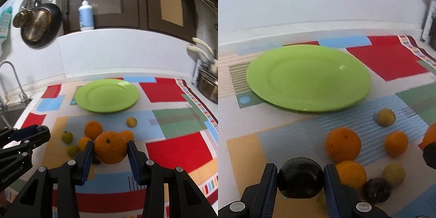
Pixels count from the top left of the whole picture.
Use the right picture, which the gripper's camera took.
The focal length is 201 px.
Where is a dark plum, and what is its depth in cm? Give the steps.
Location: (301, 173)
Edge pixels: (300, 156), (300, 199)
Size in pixels = 199 - 156 = 43 px
Real size ≈ 2.6 cm
Distance from the camera = focal length × real size / size in pixels = 201 × 2.6 / 43 = 12.2 cm
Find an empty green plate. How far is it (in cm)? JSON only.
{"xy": [309, 78], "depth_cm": 35.5}
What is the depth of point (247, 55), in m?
0.399
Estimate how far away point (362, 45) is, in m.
0.484
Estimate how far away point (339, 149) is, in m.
0.213
